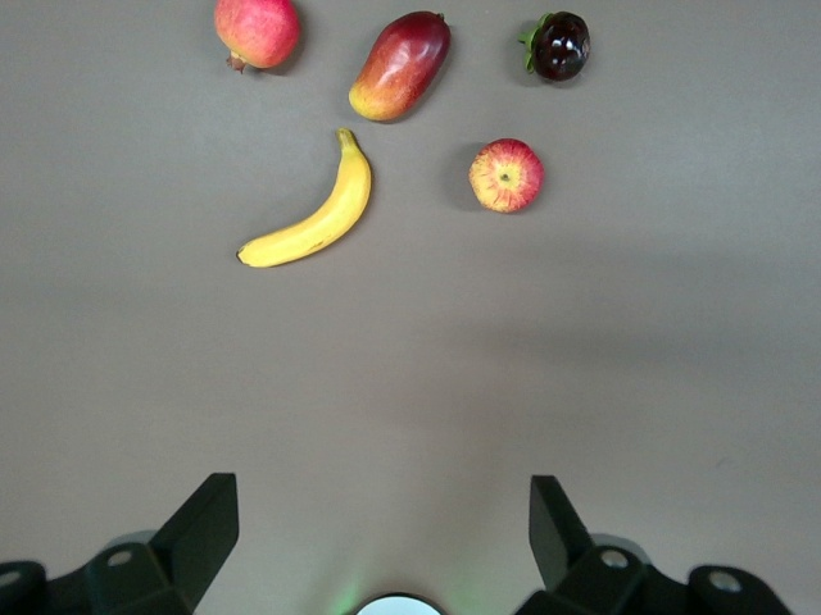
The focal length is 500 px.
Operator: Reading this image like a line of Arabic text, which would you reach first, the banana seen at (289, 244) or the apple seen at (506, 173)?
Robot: the apple
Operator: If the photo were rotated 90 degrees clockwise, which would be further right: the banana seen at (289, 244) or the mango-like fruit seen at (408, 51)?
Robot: the mango-like fruit
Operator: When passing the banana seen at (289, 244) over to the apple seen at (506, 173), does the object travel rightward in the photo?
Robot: yes
